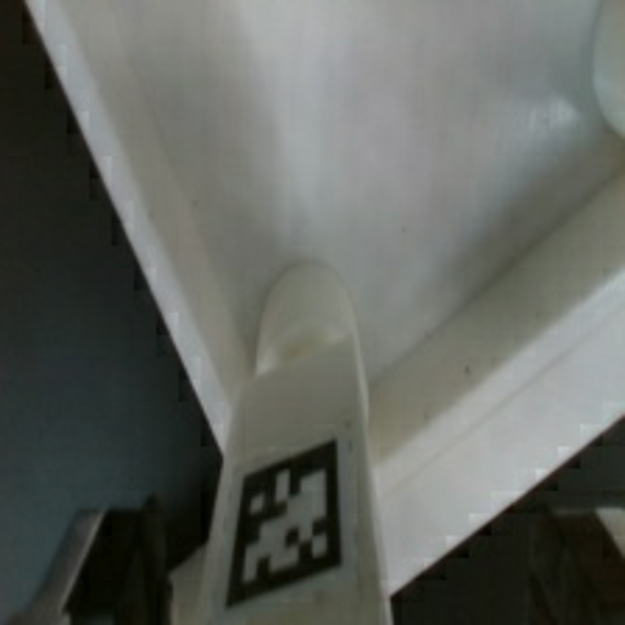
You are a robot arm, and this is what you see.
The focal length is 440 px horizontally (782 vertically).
Work out how far the slab near 419,168 is from the camera's viewpoint. No need to be exact.
14cm.
Quick one: depth of the spot at pixel 110,68? No need to be exact.
About 11cm.
Please report the distance between the lens and the spot at pixel 397,517. No need to be exact.
I'd say 14cm.
If I'm looking through this camera, how far away is the spot at pixel 121,107? No need to be exact.
I'd estimate 11cm.
